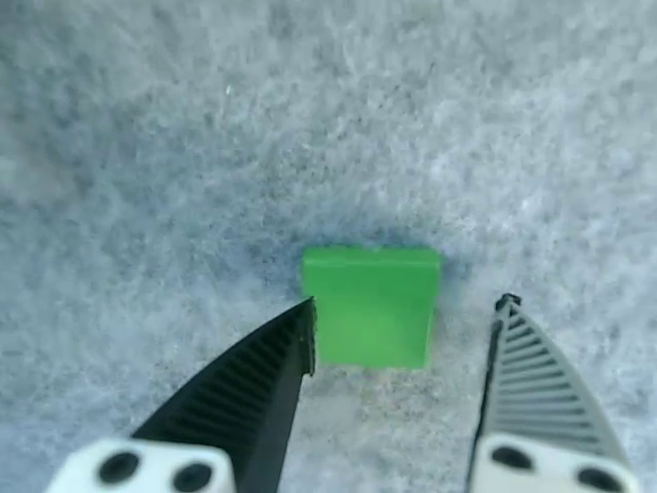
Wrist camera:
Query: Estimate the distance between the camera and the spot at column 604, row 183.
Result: The camera is 114 millimeters from the spot at column 604, row 183.
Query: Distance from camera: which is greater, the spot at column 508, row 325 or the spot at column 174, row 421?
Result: The spot at column 508, row 325 is further away.
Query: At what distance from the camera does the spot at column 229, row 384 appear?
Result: About 96 millimeters.
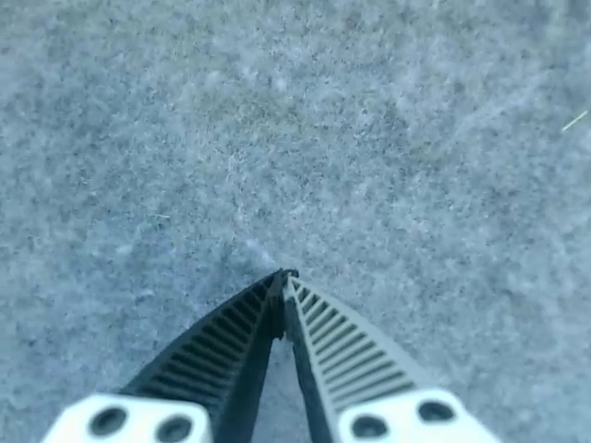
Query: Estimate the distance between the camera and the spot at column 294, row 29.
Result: The camera is 143 millimeters from the spot at column 294, row 29.
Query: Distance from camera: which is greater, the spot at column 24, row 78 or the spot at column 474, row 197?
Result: The spot at column 24, row 78 is further away.
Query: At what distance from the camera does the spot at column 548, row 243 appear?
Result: About 123 millimeters.
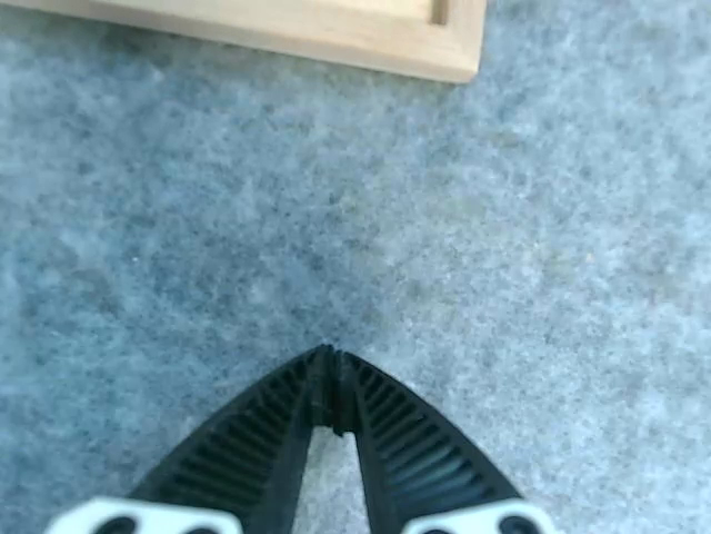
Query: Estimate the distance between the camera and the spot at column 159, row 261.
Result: The camera is 121 millimeters from the spot at column 159, row 261.
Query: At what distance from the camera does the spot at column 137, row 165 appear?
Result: About 121 millimeters.
